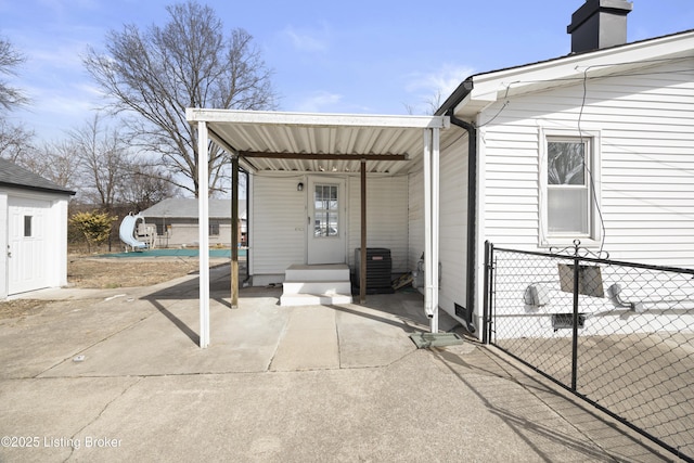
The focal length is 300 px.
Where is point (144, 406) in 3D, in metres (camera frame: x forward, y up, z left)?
(2.41, -1.42, 1.65)

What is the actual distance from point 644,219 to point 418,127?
3356 millimetres

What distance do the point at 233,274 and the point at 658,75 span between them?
22.9 ft

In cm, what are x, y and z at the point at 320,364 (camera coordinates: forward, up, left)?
(309, -139, 28)

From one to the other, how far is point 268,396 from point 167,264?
12.1m

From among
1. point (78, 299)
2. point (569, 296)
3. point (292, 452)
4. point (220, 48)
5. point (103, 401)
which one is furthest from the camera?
point (220, 48)

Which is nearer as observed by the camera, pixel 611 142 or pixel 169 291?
pixel 611 142

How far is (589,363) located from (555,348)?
16.3 inches

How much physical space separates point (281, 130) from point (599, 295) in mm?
4959

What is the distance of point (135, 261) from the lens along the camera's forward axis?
13.2 metres

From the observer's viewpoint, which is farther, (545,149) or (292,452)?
(545,149)

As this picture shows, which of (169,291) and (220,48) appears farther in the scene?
(220,48)

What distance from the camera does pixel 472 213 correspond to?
3904mm

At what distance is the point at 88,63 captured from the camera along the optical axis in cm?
1977

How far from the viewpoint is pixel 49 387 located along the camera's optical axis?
2.69m

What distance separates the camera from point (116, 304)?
5625mm

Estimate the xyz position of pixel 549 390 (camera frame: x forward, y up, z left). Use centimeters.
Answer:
(260, -140, -178)

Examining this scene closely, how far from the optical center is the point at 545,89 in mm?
3902

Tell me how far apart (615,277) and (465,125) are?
2.89m

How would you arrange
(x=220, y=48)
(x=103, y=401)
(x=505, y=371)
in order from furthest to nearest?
(x=220, y=48)
(x=505, y=371)
(x=103, y=401)

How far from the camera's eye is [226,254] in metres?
16.9

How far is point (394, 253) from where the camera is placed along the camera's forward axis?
24.2ft

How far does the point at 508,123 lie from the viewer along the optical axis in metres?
3.86
